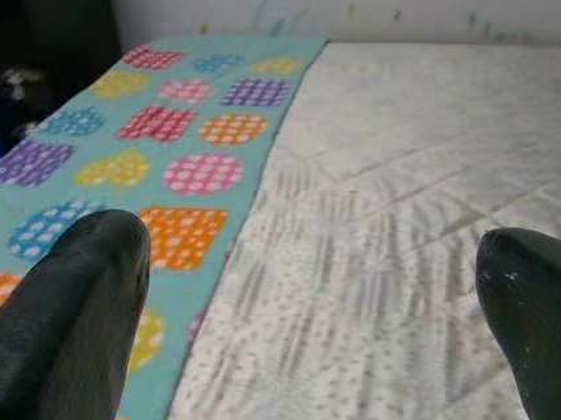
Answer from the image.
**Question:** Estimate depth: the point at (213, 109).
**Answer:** About 101.5 cm from the camera.

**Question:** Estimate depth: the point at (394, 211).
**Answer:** About 70.9 cm from the camera.

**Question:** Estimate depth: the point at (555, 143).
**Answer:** About 84.9 cm from the camera.

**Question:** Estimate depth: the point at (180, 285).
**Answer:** About 60.6 cm from the camera.

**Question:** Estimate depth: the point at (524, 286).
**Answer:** About 8.5 cm from the camera.

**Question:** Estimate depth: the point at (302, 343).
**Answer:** About 52.5 cm from the camera.

